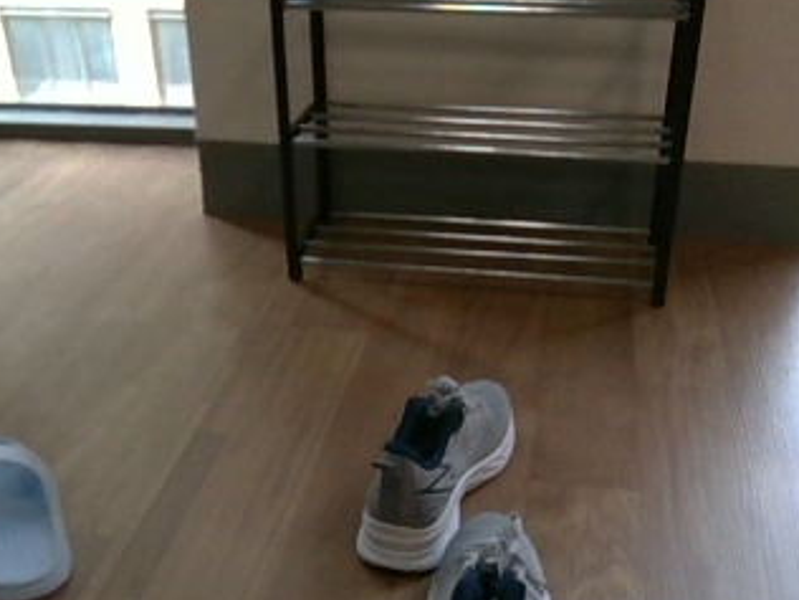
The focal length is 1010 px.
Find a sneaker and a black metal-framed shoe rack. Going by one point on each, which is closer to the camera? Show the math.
Sneaker: at (491, 598), depth ≈ 67.9 cm
Black metal-framed shoe rack: at (451, 244), depth ≈ 150.4 cm
Depths: 67.9 < 150.4
Closer to the camera: sneaker
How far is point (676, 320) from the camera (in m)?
1.31
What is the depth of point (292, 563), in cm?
89.9
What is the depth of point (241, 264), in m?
1.46
